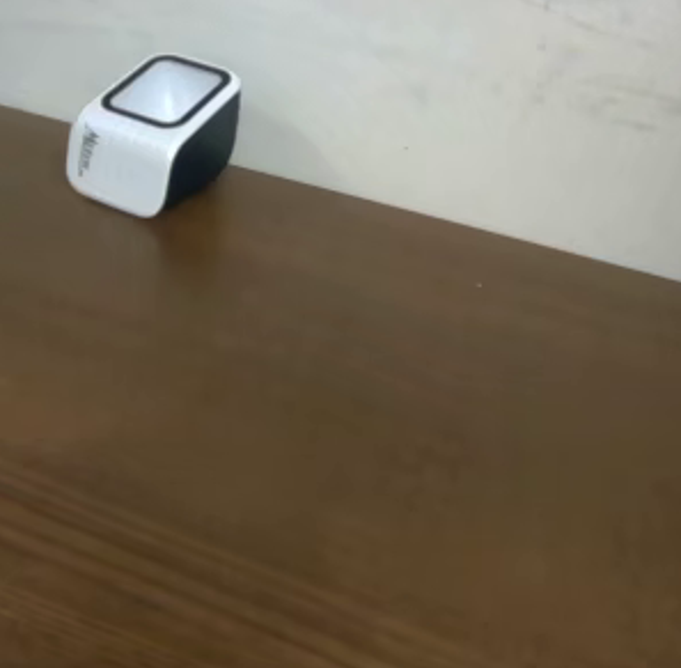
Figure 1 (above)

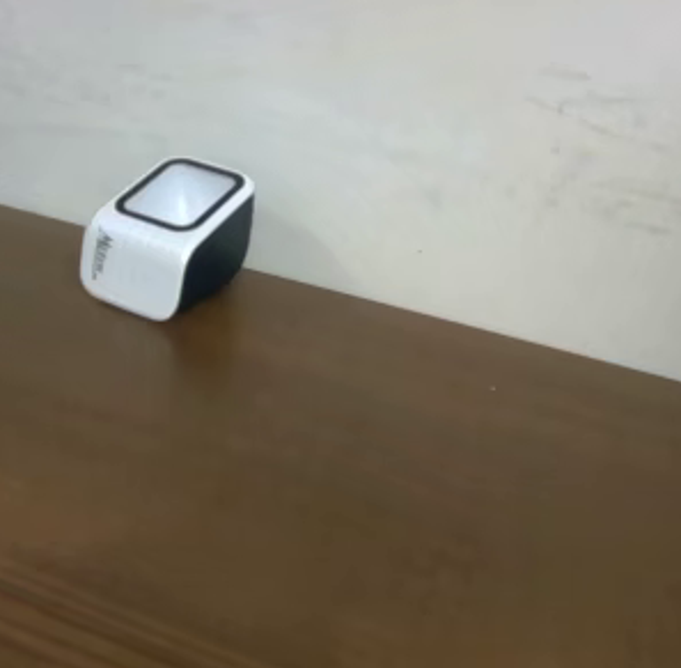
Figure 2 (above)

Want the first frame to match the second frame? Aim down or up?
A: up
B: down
A: up
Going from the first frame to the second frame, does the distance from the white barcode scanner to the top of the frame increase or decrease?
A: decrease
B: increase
B: increase
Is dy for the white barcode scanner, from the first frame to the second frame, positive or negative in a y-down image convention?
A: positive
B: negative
A: positive
